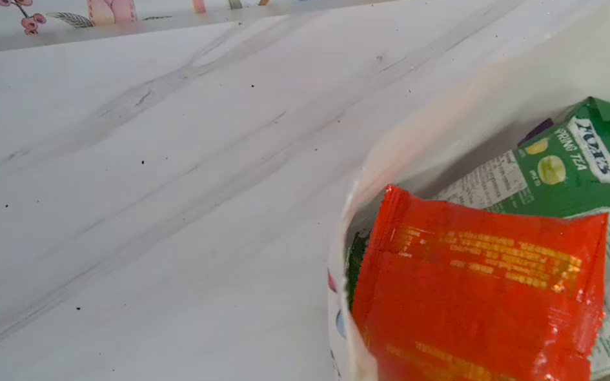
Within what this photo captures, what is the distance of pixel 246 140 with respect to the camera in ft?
1.392

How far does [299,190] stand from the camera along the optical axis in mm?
395

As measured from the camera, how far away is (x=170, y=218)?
0.393 metres

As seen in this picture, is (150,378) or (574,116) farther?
(150,378)

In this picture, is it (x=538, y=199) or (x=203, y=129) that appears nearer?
(x=538, y=199)

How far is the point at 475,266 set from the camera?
0.491 feet

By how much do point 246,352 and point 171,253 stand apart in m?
0.101

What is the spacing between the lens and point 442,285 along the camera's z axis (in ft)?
0.513

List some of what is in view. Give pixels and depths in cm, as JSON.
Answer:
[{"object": "red-orange foil pack", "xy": [475, 327], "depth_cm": 14.2}]

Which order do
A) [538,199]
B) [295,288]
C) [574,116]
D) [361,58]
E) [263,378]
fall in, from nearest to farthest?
[538,199], [574,116], [263,378], [295,288], [361,58]

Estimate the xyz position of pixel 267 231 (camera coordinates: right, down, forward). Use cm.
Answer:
(-2.9, 3.3, 38.0)

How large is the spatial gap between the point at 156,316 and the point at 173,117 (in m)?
0.178

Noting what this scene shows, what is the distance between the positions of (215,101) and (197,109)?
1.8cm

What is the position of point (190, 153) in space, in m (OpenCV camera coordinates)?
(-0.100, -0.031, 0.423)

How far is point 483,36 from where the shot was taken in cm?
46.6

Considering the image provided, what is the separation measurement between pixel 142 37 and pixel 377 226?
1.305 ft

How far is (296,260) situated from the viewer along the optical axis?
1.199 feet

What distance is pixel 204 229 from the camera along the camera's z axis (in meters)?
0.386
